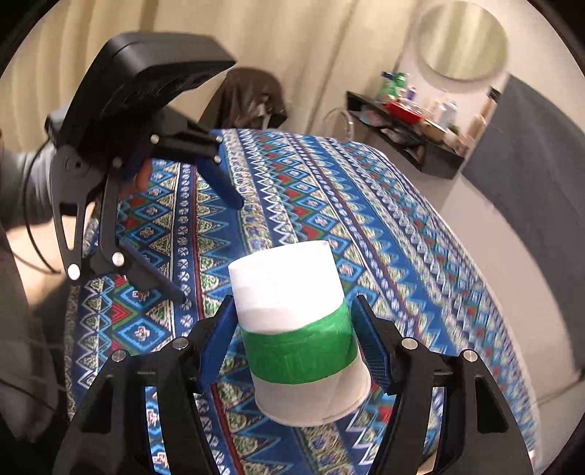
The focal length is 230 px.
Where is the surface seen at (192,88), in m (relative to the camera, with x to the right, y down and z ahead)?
(-0.063, -0.100, 0.108)

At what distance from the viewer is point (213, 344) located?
0.264 feet

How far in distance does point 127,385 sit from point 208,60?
0.138 meters

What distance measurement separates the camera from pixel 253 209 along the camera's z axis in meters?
0.265

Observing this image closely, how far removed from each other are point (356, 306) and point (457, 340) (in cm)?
22.4

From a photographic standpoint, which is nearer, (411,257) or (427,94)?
(411,257)

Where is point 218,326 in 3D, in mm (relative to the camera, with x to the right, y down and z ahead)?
(-32, 36, 90)

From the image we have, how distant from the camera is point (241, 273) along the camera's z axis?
0.330 ft

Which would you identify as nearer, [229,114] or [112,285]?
[112,285]

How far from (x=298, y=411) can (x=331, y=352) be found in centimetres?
3.8

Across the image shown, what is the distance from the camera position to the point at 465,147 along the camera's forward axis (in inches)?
28.78

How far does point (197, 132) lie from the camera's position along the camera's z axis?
6.65 inches

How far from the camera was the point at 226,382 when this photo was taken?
5.50 inches

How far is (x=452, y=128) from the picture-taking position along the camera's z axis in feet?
2.528

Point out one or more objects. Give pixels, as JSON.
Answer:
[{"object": "green band", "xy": [295, 329]}]

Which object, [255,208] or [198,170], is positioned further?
[255,208]

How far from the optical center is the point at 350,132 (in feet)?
2.954

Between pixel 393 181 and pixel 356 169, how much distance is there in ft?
0.290
